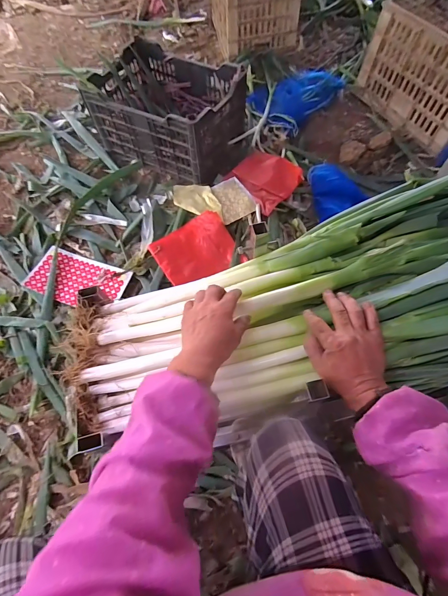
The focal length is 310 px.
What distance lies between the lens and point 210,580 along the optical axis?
0.662 metres

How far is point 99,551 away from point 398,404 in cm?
32.8

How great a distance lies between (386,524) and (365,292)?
547 mm

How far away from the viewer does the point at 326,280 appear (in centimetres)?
46.9

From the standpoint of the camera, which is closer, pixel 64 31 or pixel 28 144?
pixel 28 144

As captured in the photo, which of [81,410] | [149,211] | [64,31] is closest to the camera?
[81,410]

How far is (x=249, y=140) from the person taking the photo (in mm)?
1199

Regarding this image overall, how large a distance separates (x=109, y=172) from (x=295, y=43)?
106.8 centimetres

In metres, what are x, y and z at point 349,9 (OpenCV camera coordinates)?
(0.631, -1.448, 1.548)

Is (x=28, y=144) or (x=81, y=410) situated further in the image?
(x=28, y=144)

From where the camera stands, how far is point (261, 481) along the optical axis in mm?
343

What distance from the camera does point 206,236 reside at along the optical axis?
1.004 metres

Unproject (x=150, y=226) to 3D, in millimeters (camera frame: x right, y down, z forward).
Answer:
(-245, -239, 1034)

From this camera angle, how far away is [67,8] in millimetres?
1789

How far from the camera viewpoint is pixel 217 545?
2.233ft

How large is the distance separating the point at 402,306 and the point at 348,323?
82mm

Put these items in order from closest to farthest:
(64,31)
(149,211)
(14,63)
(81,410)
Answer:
(81,410)
(149,211)
(14,63)
(64,31)

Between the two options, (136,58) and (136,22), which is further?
(136,22)

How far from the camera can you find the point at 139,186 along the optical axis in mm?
1127

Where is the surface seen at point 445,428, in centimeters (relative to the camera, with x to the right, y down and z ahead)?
(24.0, 14.2, 33.5)

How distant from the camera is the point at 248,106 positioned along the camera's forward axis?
1268mm

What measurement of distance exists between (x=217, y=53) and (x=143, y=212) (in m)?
1.058

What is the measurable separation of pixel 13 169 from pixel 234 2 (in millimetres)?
1098
